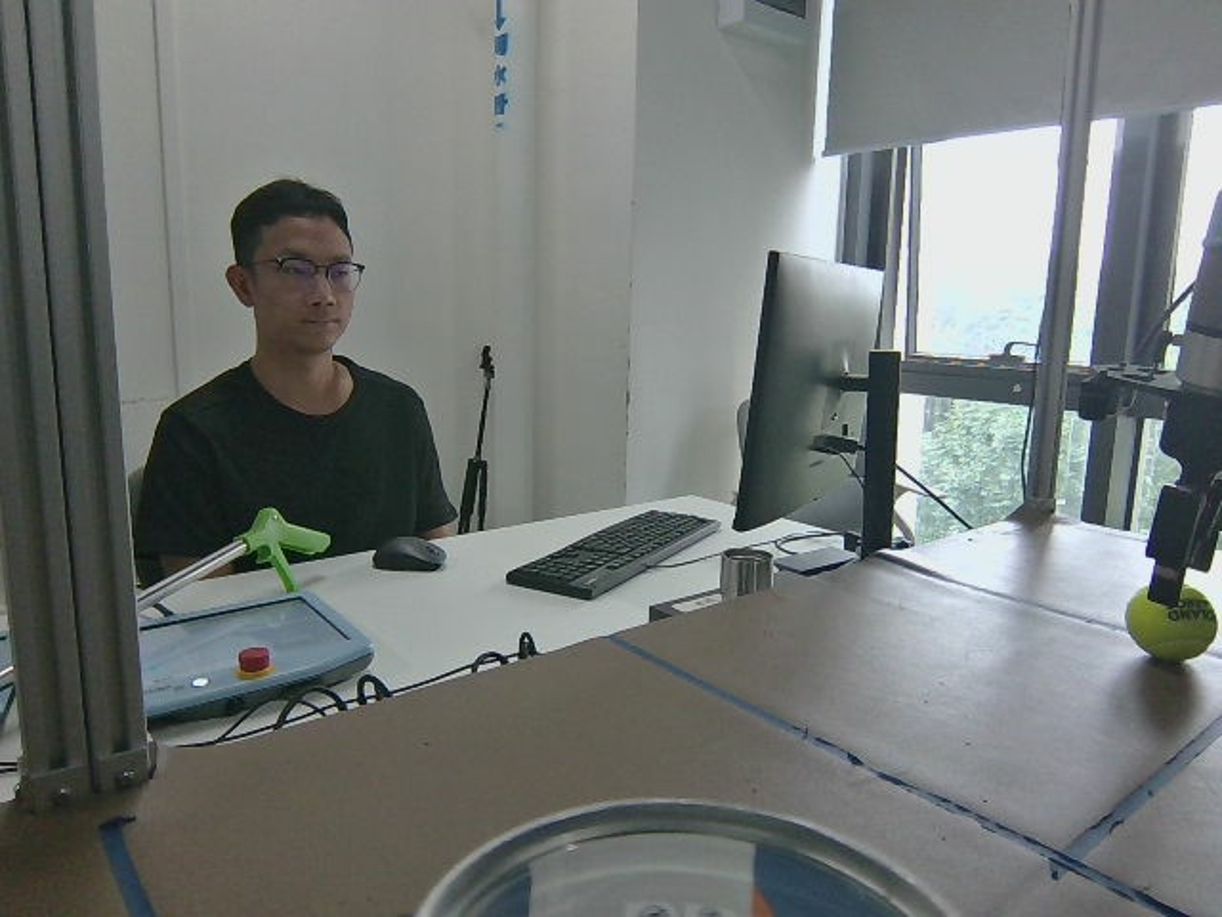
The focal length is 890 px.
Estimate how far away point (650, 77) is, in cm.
232.9
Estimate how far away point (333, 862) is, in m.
0.464
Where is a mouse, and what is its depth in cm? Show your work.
Pixel: (405, 553)
Edge pixels: (375, 553), (443, 553)
Size in the image = 443 - 375 = 68 px
Real size: about 9.9 cm
Distance = focal length * real size / size in the image = 890 * 9.9 / 68 = 129.6 cm
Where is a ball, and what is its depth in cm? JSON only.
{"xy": [1180, 631], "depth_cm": 73.2}
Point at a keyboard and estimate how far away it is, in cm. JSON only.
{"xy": [617, 553], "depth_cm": 134.2}
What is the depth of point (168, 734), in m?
0.797
